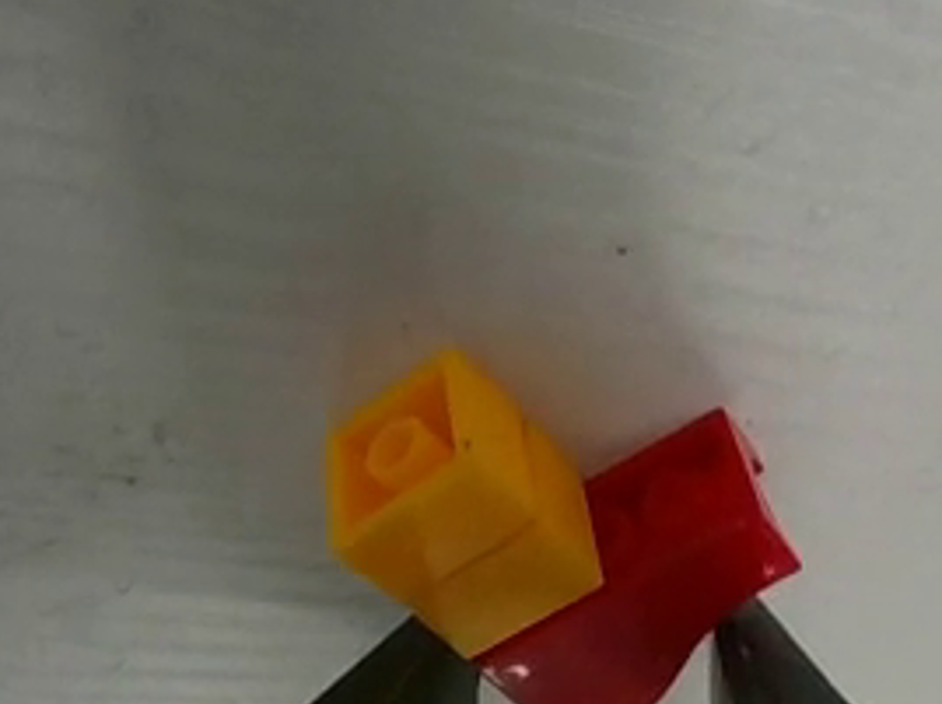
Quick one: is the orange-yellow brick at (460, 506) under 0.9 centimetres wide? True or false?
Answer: false
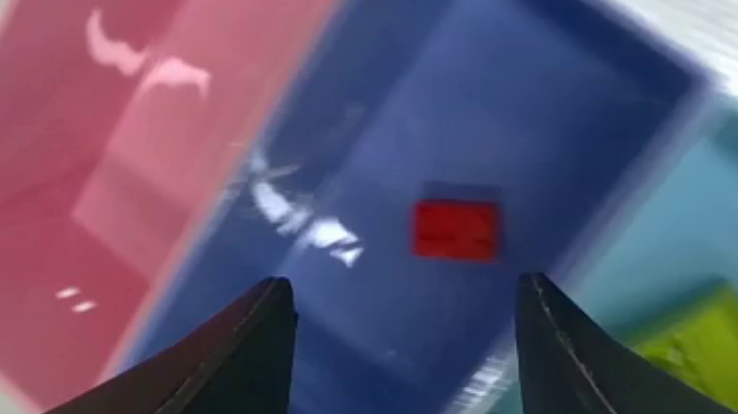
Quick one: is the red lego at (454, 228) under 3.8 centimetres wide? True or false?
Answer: true
